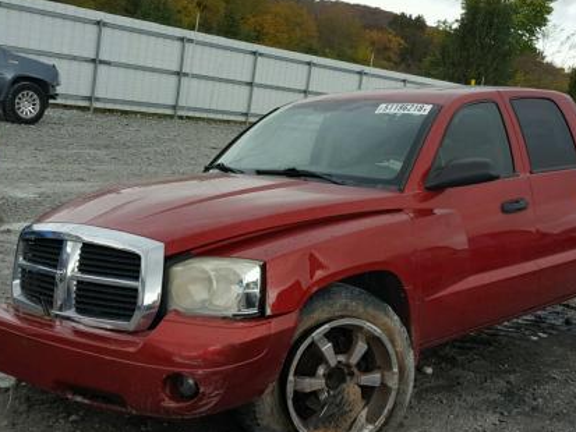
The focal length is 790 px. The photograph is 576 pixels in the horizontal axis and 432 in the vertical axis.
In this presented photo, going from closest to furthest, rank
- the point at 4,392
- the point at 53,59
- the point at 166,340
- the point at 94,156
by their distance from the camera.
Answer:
the point at 166,340
the point at 4,392
the point at 94,156
the point at 53,59

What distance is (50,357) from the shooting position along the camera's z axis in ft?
10.6

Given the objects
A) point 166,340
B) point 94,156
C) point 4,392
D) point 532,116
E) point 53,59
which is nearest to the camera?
point 166,340

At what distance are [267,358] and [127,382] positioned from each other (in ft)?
1.75

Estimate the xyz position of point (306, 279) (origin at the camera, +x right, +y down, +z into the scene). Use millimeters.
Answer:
(74, 257, 3233)

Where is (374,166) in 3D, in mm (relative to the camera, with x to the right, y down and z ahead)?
(443, -254, 4050)

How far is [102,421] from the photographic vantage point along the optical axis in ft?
12.4

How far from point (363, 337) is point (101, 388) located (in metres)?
1.14

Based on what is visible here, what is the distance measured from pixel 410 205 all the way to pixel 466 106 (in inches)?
37.0

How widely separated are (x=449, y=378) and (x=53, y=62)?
16296mm

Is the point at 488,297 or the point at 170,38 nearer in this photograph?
the point at 488,297

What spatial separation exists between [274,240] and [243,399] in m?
0.64

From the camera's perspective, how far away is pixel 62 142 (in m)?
14.2

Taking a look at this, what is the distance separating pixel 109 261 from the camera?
3241 millimetres

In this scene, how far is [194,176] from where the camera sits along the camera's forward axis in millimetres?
4273

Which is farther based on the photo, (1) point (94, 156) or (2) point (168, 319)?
(1) point (94, 156)

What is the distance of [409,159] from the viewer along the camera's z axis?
3.99 metres

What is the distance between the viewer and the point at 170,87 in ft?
71.7

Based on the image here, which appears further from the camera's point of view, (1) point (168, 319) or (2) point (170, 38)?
(2) point (170, 38)

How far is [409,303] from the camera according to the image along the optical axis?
3.71 metres

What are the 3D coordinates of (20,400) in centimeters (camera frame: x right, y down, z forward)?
(-131, 90, 396)

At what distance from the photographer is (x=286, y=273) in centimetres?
318

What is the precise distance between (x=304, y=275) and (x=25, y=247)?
131cm
